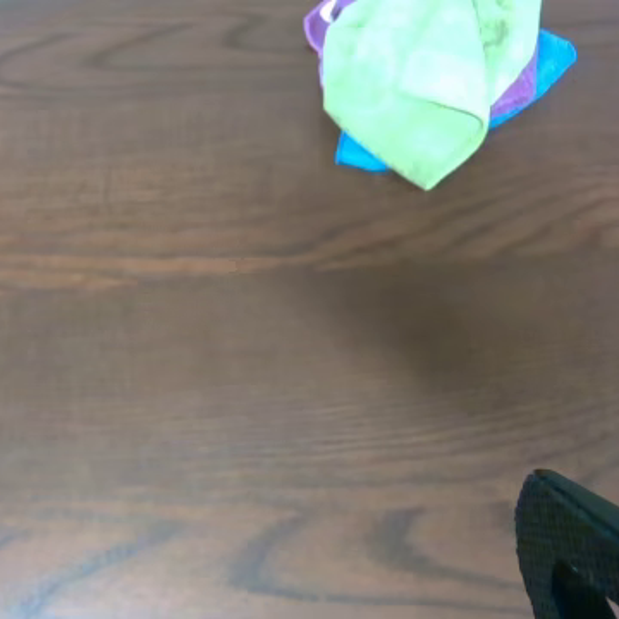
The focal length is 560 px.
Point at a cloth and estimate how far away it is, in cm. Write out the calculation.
Location: (425, 57)
Endpoints: (324, 94), (502, 94)
Span in pixels = 502 − 324 = 178 px
Real span ≈ 13.9 cm
Depth = focal length × real span / span in pixels = 560 × 13.9 / 178 = 43.7 cm
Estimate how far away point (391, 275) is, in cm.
42.9
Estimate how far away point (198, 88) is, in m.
0.515
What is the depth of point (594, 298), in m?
0.414
